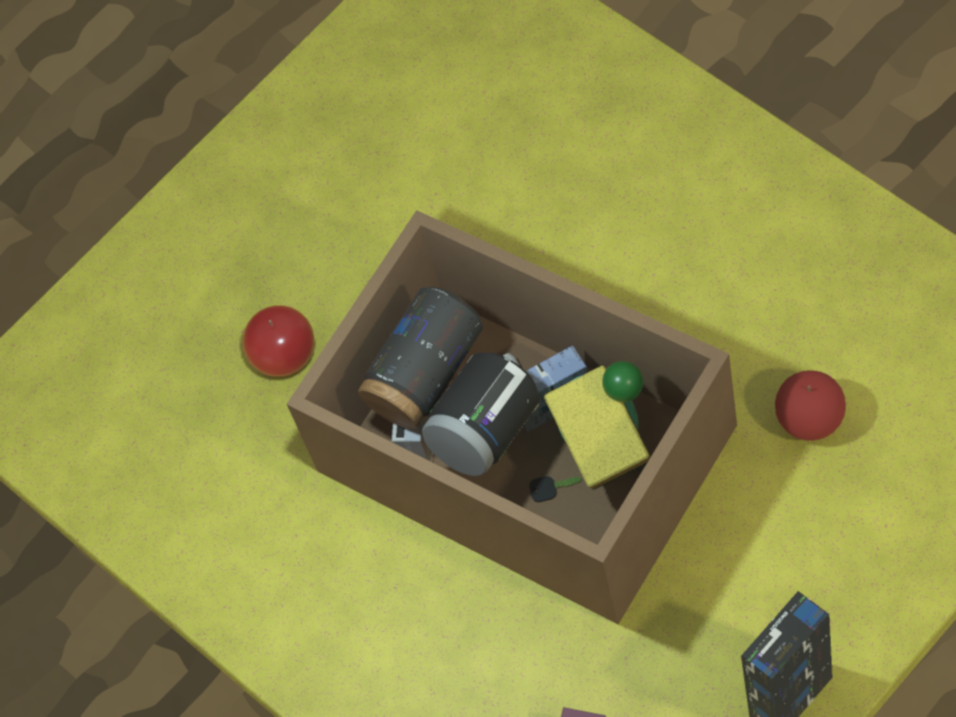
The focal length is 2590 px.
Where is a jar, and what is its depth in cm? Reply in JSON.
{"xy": [481, 413], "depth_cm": 265.5}
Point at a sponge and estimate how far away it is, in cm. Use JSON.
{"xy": [597, 429], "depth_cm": 269.7}
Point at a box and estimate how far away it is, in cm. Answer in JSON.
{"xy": [789, 660], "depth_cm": 247.3}
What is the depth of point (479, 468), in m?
2.68
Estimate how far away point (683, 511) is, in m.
2.74
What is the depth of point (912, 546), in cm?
269.8
